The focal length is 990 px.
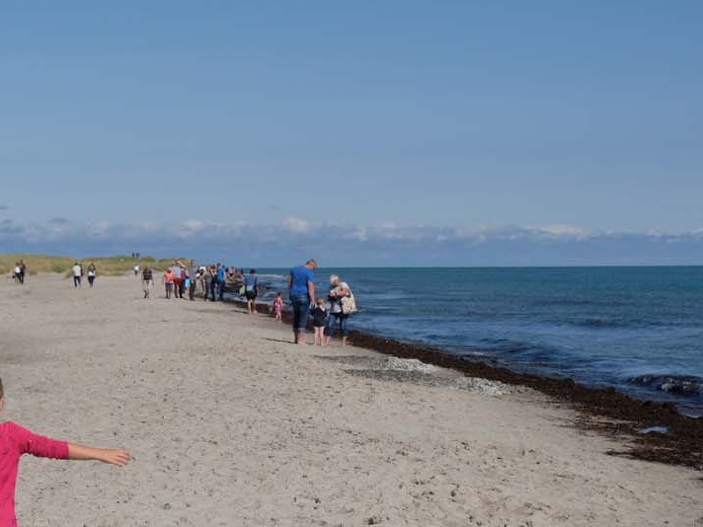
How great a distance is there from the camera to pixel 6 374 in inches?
746

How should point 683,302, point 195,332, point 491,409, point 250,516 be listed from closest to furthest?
point 250,516, point 491,409, point 195,332, point 683,302

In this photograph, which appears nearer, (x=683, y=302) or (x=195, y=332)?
(x=195, y=332)

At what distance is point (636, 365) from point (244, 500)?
22741mm

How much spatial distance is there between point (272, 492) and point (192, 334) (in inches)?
739

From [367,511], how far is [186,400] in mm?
7038

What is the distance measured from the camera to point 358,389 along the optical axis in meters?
18.1

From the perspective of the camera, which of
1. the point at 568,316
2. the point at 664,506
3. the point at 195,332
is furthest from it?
the point at 568,316

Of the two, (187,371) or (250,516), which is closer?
(250,516)

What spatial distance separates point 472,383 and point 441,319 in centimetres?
3244

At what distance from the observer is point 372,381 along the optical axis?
19.5 m

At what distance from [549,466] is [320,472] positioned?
10.3 feet

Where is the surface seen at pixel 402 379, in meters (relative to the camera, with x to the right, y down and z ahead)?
(1.02, 2.37, 20.26)

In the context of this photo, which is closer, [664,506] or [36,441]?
[36,441]

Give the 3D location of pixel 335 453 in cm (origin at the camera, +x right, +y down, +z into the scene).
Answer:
(-20, 236, 1216)

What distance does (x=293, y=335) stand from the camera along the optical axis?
101 ft

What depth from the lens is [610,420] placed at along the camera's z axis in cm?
1796

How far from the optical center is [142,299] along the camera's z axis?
1942 inches

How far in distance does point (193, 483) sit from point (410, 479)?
94.6 inches

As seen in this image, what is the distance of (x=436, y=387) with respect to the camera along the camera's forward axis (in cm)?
1970

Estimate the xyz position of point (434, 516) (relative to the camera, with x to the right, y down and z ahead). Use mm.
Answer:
(785, 2399, 9366)

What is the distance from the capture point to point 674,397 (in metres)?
23.5

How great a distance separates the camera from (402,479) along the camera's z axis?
1088cm
